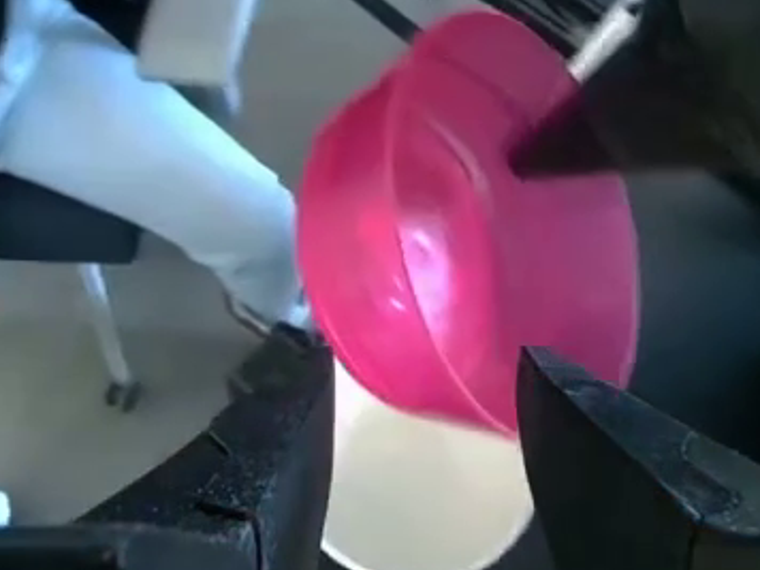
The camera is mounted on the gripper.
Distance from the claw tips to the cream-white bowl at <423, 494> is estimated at 13.5 in.
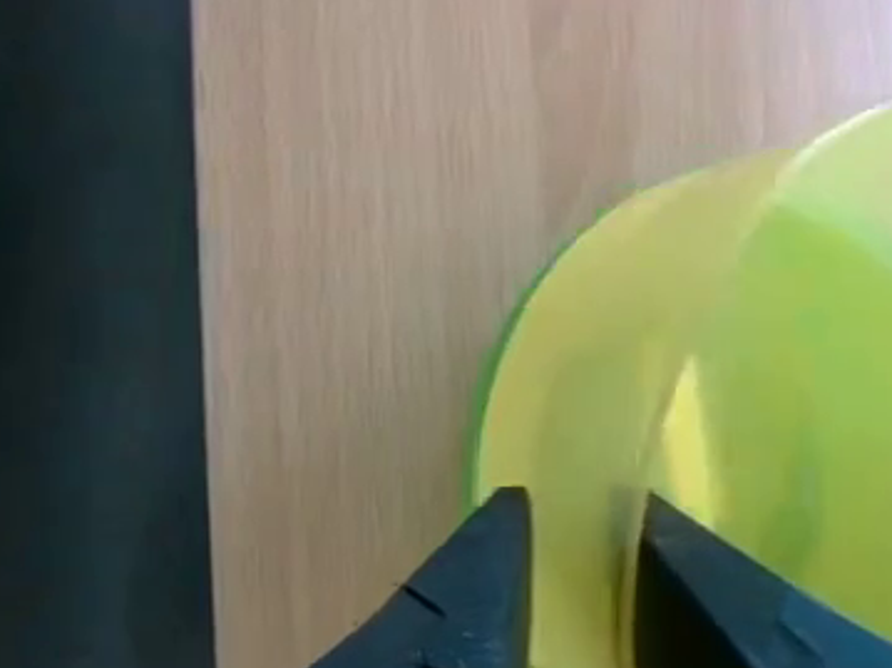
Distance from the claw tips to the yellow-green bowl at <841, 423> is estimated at 2.2 in.
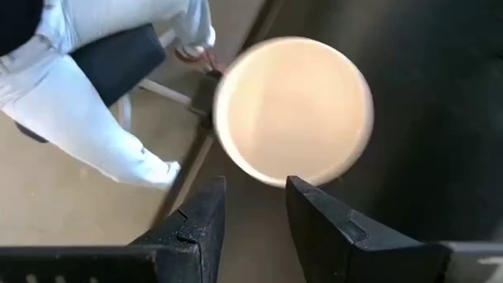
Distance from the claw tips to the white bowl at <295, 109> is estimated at 9.1 in.
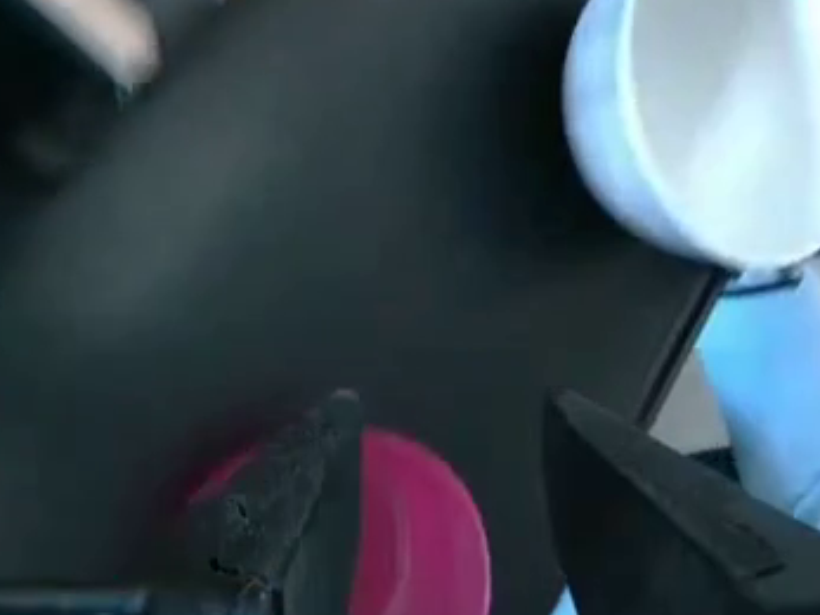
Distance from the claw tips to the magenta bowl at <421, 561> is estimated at 8.0 in.
